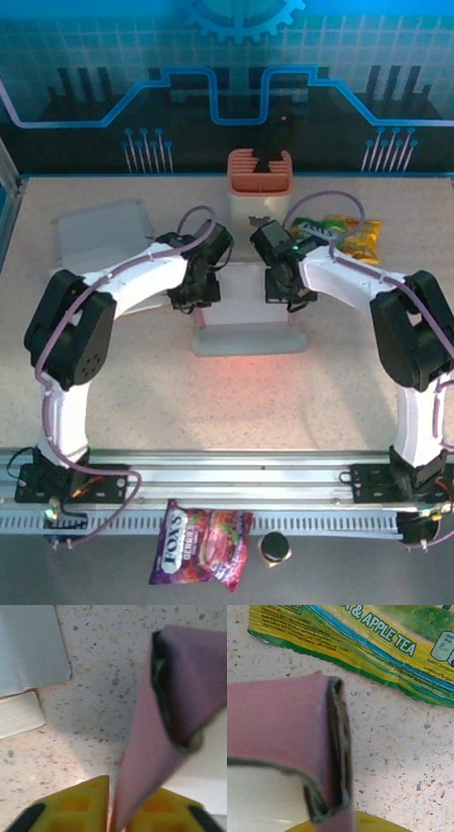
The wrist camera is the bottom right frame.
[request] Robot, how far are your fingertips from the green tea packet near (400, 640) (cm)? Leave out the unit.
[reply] 8.6
